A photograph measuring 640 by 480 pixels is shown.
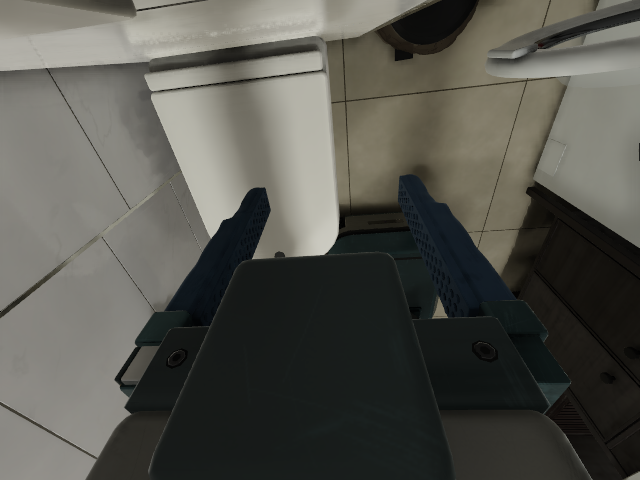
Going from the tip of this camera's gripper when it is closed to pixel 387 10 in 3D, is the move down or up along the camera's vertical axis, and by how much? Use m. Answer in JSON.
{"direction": "up", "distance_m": 0.188}

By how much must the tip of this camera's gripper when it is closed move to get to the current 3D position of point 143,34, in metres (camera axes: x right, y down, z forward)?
(-0.139, -0.124, 0.032)

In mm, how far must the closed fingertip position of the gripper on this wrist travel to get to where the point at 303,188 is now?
471

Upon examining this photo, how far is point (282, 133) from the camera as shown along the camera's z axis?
0.555 m

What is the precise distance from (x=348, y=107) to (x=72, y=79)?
2.441ft

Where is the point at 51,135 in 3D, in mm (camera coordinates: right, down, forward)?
(-409, -159, 405)

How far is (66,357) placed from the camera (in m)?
0.501

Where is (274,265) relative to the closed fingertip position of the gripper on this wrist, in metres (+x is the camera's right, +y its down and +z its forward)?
(-0.016, 0.034, -0.116)

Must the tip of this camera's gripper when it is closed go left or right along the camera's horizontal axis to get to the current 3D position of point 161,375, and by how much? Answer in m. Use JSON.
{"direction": "left", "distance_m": 0.042}

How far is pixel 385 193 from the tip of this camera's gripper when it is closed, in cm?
101.3

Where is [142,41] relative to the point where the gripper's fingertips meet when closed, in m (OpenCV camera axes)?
(-0.167, -0.149, 0.072)

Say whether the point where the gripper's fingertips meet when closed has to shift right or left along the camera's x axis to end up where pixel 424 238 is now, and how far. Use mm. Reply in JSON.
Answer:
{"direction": "right", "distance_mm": 38}

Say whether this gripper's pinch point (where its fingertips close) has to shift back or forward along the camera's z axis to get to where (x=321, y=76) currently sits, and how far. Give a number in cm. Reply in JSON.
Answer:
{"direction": "forward", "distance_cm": 32.7}

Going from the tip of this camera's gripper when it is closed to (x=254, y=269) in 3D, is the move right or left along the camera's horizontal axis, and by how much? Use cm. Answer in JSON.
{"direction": "left", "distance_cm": 2.0}

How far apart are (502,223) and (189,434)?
1430 mm

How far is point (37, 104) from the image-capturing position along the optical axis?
388 millimetres

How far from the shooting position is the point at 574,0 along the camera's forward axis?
75.7 cm

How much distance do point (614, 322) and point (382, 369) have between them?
1137mm

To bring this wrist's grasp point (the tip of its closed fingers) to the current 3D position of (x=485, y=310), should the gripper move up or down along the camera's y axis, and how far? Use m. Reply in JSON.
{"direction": "down", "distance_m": 0.048}

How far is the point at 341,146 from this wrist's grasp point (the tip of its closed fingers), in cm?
92.0
